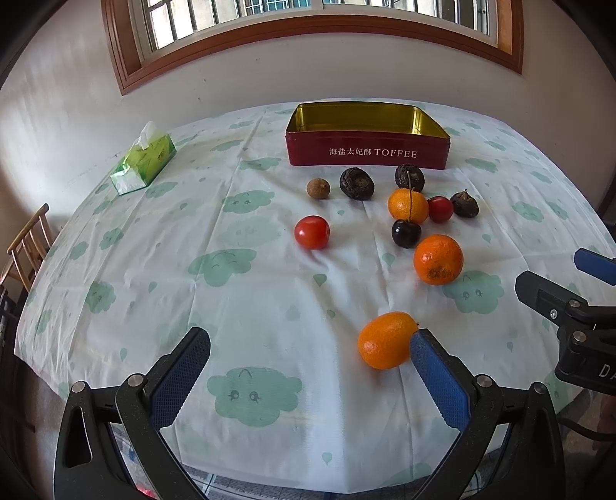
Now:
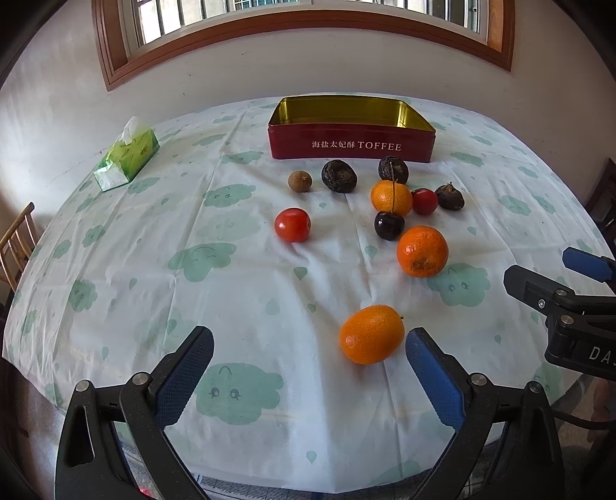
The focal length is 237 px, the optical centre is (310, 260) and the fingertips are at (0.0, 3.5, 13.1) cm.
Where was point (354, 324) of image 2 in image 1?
[372, 330]
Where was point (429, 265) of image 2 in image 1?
[445, 273]
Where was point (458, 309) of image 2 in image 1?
[472, 316]
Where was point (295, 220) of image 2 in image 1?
[314, 227]
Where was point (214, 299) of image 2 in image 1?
[235, 304]
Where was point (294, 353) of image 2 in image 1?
[314, 358]
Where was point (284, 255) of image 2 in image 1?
[304, 262]
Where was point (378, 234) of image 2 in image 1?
[395, 241]
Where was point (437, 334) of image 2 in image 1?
[450, 340]
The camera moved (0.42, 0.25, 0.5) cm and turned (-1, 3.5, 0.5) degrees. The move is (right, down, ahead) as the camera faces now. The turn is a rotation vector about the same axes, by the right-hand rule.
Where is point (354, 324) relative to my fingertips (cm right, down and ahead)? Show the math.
Same point in image 1: (372, 330)
Lens distortion: small
With the camera's turn undone = (372, 330) rotated by (1, -3.5, -0.5) degrees = (357, 324)
Disparity in x = 357 - 354 = 3 px, too small to triangulate
Depth by eye ≈ 13.6 cm
Right of the camera = (x - centre x) · depth / focal length = (354 - 310) · 13.6 / 237 = 2.5 cm
Down from the camera = (y - centre y) · depth / focal length = (324 - 260) · 13.6 / 237 = 3.7 cm
Offset = (right, down, depth) - fingertips = (2.5, 3.7, 13.6) - (0.0, 3.5, 13.1) = (2.5, 0.2, 0.5) cm
If I closed now, would that point be between the fingertips? maybe
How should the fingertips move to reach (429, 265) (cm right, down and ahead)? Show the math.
Same point in image 1: (445, 273)
Lens distortion: too large to triangulate
Depth by eye ≈ 16.1 cm
Right of the camera ≈ 8.9 cm
Down from the camera ≈ 0.4 cm
Offset = (right, down, depth) - fingertips = (8.9, 0.4, 16.1) - (0.0, 3.5, 13.1) = (8.9, -3.1, 3.0) cm
If I closed now, would that point be between the fingertips? no
